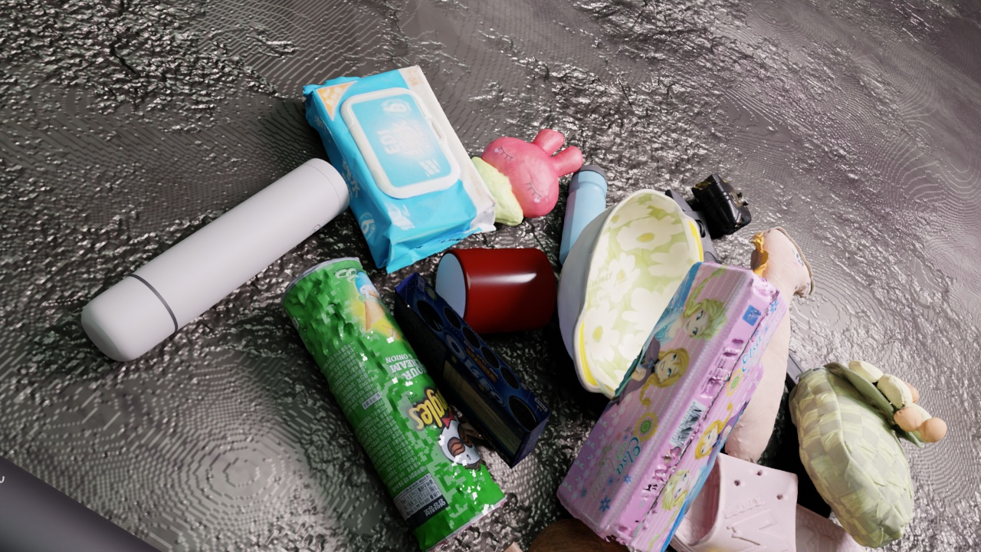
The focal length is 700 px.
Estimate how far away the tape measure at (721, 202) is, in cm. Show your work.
Endpoints: (705, 178), (737, 231)
True span ≈ 7.0 cm
Span in pixels = sqrt((737 - 705)^2 + (231 - 178)^2) = 62 px
Depth = focal length * true span / span in pixels = 700 * 7.0 / 62 = 79.0 cm
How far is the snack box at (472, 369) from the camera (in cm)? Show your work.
Endpoints: (395, 288), (537, 442)
True span ≈ 16.1 cm
Span in pixels = sqrt((537 - 395)^2 + (442 - 288)^2) = 209 px
Depth = focal length * true span / span in pixels = 700 * 16.1 / 209 = 53.9 cm
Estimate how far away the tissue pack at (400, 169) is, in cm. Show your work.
Endpoints: (343, 77), (429, 256)
True span ≈ 18.3 cm
Span in pixels = sqrt((429 - 343)^2 + (256 - 77)^2) = 199 px
Depth = focal length * true span / span in pixels = 700 * 18.3 / 199 = 64.4 cm
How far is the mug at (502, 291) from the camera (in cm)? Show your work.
Endpoints: (435, 289), (556, 289)
True span ≈ 10.7 cm
Span in pixels = 556 - 435 = 121 px
Depth = focal length * true span / span in pixels = 700 * 10.7 / 121 = 61.9 cm
